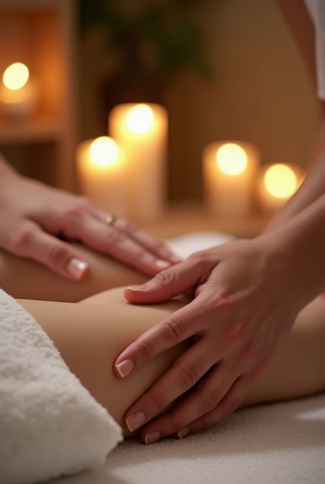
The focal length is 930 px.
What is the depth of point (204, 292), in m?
0.615
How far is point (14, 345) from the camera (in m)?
0.559
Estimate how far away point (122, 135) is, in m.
1.183
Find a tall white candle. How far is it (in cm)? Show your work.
Pixel: (142, 156)
Endpoints: (136, 104), (149, 220)
Span in pixels = √((149 - 136)² + (220 - 104)²) = 117 px
True span ≈ 15.0 cm
Distance from the camera = focal length × true span / span in pixels = 930 × 15.0 / 117 = 119.2 cm
